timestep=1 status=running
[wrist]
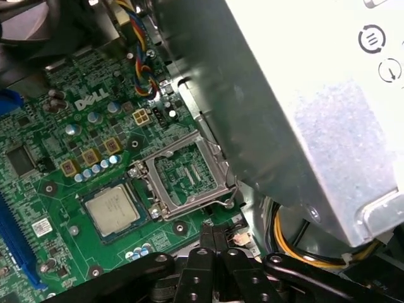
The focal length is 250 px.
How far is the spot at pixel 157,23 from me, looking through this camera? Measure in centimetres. 18.6 cm.
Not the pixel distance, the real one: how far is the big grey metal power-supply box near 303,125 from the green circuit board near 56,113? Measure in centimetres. 19.4 cm.
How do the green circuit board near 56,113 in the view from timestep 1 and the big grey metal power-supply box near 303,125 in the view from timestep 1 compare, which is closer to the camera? The big grey metal power-supply box.
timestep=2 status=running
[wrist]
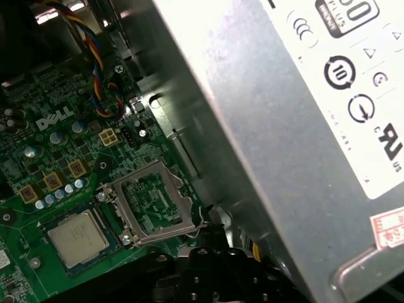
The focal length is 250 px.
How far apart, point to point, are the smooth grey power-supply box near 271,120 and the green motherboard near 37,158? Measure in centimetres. 18.4 cm.
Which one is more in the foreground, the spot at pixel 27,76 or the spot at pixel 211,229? The spot at pixel 211,229.
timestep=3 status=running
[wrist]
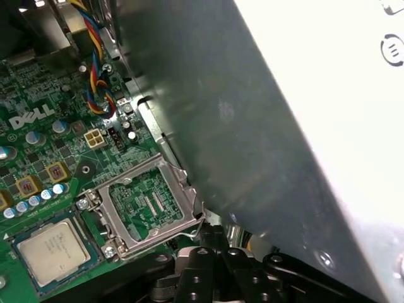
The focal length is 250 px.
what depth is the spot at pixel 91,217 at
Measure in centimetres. 16.3 cm.
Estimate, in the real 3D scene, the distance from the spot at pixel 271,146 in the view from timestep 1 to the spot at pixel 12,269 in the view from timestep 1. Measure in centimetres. 22.4 cm.
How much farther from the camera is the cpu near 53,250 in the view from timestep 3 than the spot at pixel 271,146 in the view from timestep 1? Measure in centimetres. 7.5 cm.
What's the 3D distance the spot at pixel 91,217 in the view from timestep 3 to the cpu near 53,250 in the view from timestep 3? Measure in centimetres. 2.8 cm.
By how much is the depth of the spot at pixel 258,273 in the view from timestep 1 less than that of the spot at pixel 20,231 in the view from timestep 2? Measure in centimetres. 8.1 cm.
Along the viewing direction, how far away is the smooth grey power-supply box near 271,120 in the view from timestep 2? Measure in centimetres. 4.7 cm.
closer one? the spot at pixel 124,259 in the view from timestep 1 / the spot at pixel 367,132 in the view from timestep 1 The spot at pixel 367,132 in the view from timestep 1.
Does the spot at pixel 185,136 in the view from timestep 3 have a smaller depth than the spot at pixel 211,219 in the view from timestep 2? Yes.
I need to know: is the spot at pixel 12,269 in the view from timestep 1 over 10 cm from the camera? Yes.
